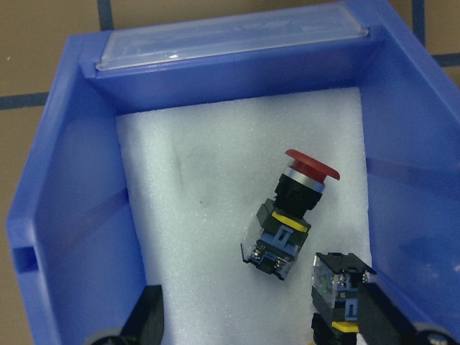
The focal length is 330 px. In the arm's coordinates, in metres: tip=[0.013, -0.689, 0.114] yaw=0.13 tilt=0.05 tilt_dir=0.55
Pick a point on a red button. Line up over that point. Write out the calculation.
Red button: pixel (291, 215)
Where the gripper would land: (248, 256)
Gap right in the picture ~ 0.027 m
Gap up in the picture ~ 0.026 m
Picture right, in the arm's axes = (cos(yaw), sin(yaw)) = (cos(0.13), sin(0.13)) = (0.992, 0.130)
Picture up, in the arm's axes = (-sin(yaw), cos(yaw)) = (-0.130, 0.992)
Move = gap right * picture right + gap up * picture up = 0.027 * (0.992, 0.130) + 0.026 * (-0.130, 0.992) = (0.023, 0.029) m
New position = tip + move = (0.013, -0.689) + (0.023, 0.029) = (0.036, -0.660) m
Length of the move = sqrt(0.023**2 + 0.029**2) = 0.037 m
Lined up to begin with (within 0.02 m)? 0.037 >= 0.02, so no
